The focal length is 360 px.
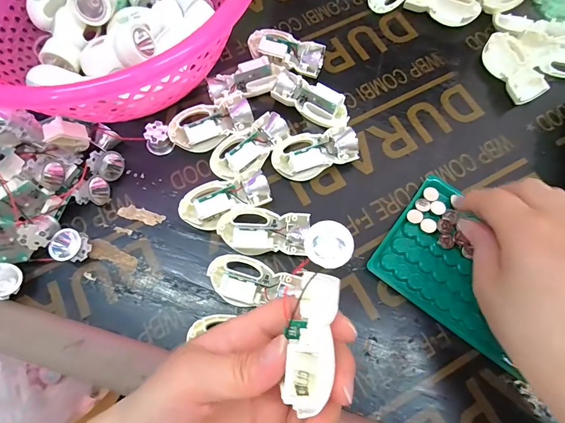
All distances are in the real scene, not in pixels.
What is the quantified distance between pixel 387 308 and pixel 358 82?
196 millimetres

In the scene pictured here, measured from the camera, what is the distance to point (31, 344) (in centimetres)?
23.8

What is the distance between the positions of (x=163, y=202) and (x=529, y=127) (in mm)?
313

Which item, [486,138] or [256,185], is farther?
[486,138]

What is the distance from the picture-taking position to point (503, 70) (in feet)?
1.021

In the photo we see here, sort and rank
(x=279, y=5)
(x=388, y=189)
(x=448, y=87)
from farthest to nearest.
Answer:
1. (x=279, y=5)
2. (x=448, y=87)
3. (x=388, y=189)

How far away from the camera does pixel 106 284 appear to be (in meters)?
0.261

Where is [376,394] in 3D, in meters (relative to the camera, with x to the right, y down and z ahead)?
(0.062, 0.122, 0.239)

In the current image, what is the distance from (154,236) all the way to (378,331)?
0.589ft

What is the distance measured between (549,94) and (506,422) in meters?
0.275

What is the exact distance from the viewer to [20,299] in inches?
10.13

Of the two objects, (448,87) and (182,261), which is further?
(448,87)

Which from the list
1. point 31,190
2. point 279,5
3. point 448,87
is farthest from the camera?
point 279,5

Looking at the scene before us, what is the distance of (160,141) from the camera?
28.3cm

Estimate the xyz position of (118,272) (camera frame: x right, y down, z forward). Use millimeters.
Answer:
(-122, 45, 264)

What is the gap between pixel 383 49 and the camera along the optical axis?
33.2 centimetres

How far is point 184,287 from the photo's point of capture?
0.261 meters

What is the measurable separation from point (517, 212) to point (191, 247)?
0.214 m

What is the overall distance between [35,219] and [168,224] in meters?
0.089

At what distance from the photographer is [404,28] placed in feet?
1.116

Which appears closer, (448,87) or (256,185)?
(256,185)

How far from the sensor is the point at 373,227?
27.7 cm

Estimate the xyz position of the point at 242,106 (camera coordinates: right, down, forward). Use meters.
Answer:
(-0.032, -0.084, 0.287)
